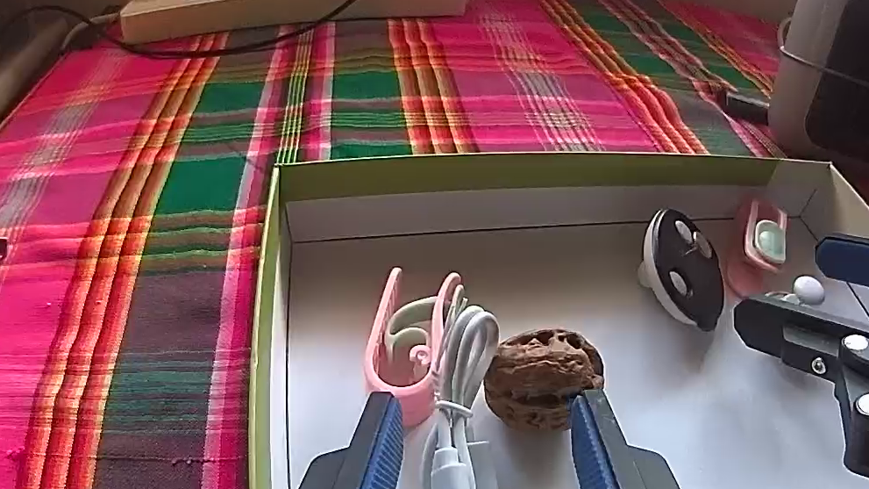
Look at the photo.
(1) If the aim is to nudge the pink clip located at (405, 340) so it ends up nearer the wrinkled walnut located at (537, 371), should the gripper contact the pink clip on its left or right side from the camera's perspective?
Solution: left
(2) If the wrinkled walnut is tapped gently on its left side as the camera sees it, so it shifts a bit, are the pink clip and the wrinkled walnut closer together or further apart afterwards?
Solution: further apart
